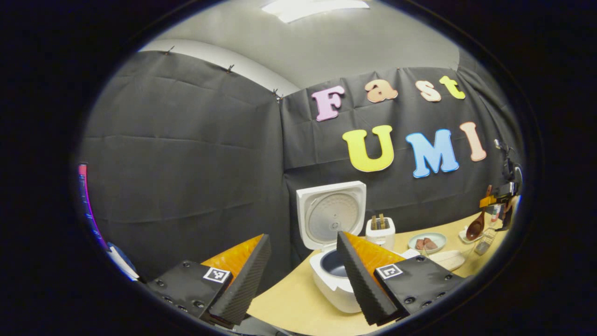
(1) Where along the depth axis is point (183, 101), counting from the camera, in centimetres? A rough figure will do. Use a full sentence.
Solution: The z-distance from the camera to point (183, 101) is 57 centimetres.
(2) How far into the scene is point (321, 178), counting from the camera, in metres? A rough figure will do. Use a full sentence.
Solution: Point (321, 178) appears at a camera distance of 1.12 metres.
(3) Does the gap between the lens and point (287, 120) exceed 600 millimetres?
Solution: Yep
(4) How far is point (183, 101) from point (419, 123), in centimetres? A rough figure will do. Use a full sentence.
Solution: In the real scene, point (183, 101) and point (419, 123) are separated by 150 centimetres, point to point.
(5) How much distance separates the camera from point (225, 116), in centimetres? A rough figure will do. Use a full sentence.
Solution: The estimated depth of point (225, 116) from the camera is 85 centimetres.
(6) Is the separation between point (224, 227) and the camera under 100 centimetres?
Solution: Yep
